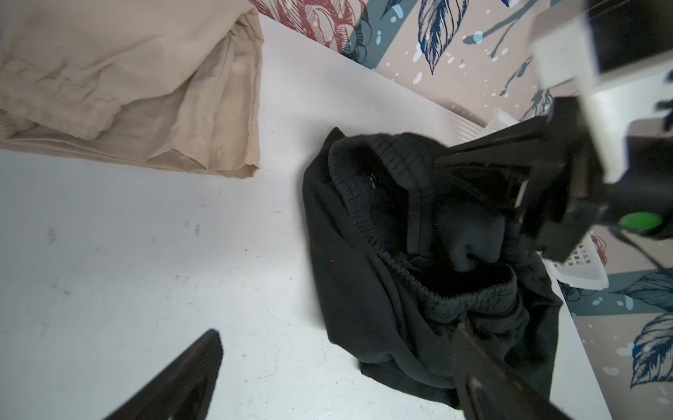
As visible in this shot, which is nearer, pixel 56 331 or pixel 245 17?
pixel 56 331

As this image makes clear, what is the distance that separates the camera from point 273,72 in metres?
0.37

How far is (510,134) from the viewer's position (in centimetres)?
17.9

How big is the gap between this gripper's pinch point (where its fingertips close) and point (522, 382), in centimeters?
6.0

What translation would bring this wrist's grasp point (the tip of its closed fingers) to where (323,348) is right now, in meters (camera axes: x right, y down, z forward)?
(-0.012, 0.096, 0.164)

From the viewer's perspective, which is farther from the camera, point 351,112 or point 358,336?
point 351,112

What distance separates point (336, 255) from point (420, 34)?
0.47m

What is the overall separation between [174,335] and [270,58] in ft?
1.19

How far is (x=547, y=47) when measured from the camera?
11.3 cm

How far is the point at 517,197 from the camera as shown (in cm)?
18.3

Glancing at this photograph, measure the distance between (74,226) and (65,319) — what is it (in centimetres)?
6.7

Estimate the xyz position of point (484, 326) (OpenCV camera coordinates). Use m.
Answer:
(0.168, 0.128, 0.266)

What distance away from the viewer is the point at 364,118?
1.452 ft

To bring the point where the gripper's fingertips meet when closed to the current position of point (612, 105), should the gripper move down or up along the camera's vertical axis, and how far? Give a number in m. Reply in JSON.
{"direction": "up", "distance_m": 0.097}

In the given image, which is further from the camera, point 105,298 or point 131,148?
point 131,148

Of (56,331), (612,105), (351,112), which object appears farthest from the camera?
(351,112)

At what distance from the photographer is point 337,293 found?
251mm

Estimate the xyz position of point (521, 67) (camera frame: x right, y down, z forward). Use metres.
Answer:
(0.454, -0.313, 0.576)

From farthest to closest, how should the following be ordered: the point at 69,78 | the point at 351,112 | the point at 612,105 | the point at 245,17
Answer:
the point at 351,112, the point at 245,17, the point at 69,78, the point at 612,105

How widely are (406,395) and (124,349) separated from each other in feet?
0.96

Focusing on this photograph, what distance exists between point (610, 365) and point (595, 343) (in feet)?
0.14

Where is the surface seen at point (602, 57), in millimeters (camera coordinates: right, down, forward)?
(122, -62, 107)

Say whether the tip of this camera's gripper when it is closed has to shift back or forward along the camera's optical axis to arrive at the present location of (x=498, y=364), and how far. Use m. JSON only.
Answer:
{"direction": "back", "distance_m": 0.022}

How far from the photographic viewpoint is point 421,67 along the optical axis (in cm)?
54.7

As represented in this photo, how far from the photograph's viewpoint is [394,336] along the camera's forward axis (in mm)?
234

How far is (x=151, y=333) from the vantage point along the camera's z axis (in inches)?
7.63

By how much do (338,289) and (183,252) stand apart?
0.513ft
